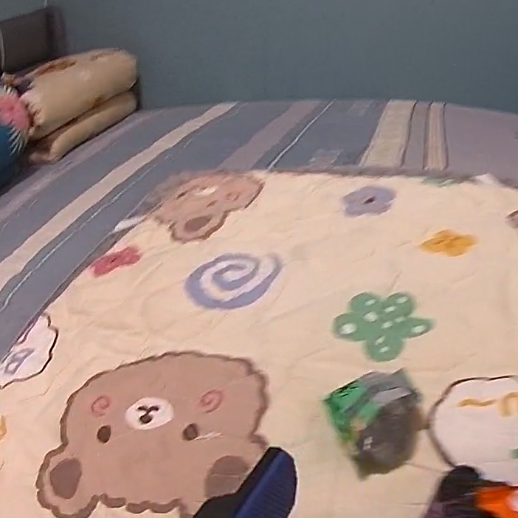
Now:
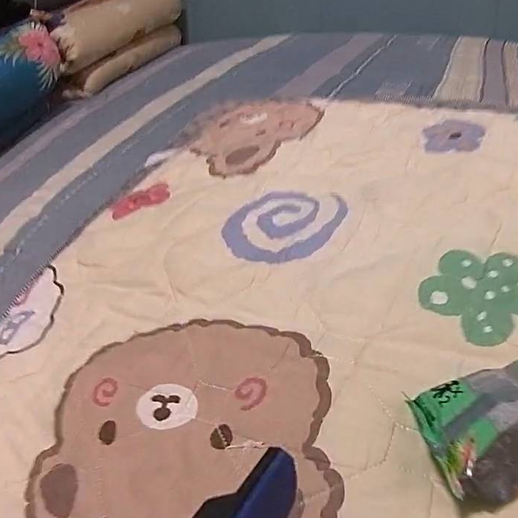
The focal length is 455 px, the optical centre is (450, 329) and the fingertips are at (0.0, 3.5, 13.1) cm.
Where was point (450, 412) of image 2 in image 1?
[348, 402]
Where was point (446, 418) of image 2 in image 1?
[346, 407]
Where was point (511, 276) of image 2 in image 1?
[405, 310]
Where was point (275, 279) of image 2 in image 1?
[227, 321]
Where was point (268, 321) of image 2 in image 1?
[222, 351]
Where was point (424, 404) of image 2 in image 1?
[332, 400]
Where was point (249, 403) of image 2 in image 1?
[211, 407]
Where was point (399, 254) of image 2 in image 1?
[320, 298]
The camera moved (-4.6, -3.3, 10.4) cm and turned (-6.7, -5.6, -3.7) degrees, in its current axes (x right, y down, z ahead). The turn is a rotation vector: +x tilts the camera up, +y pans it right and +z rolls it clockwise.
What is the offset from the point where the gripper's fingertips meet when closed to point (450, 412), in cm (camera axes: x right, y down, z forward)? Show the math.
In image 1: (348, 402)
Lens distortion: small
Corrected for the turn = (348, 402) rotated by (6.7, 5.6, 3.7) degrees = (392, 342)
Parallax in y = 342 - 412 = -70 px
Pixels from centre = 342 - 329 = 13 px
Depth = (focal length * move down - pixels from centre * move ahead) / parallax = (455 * (-3.3) - 13 * 10.4) / (-70) = (-1501.5 - 135.2) / (-70) = -1636.7 / (-70) = 23.4 cm
Right of the camera = (x - centre x) * depth / focal length = (450 - 450) * 23.4 / 455 = 0.0 cm
Down from the camera = (y - centre y) * depth / focal length = (412 - 329) * 23.4 / 455 = 4.3 cm
Offset = (right, down, depth) - fingertips = (0.0, 4.3, 23.4) - (0.0, 3.5, 13.1) = (0.0, 0.8, 10.3) cm
Is that point where the fingertips would close? no
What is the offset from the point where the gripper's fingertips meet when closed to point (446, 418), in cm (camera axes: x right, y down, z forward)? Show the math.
In image 1: (346, 407)
Lens distortion: small
Corrected for the turn = (346, 407) rotated by (6.7, 5.6, 3.7) degrees = (390, 347)
Parallax in y = 347 - 418 = -71 px
Pixels from centre = 347 - 329 = 18 px
Depth = (focal length * move down - pixels from centre * move ahead) / parallax = (455 * (-3.3) - 18 * 10.4) / (-71) = (-1501.5 - 187.2) / (-71) = -1688.7 / (-71) = 23.8 cm
Right of the camera = (x - centre x) * depth / focal length = (446 - 450) * 23.8 / 455 = -0.2 cm
Down from the camera = (y - centre y) * depth / focal length = (418 - 329) * 23.8 / 455 = 4.7 cm
Offset = (right, down, depth) - fingertips = (-0.2, 4.7, 23.8) - (0.0, 3.5, 13.1) = (-0.2, 1.2, 10.7) cm
Is that point where the fingertips would close? no
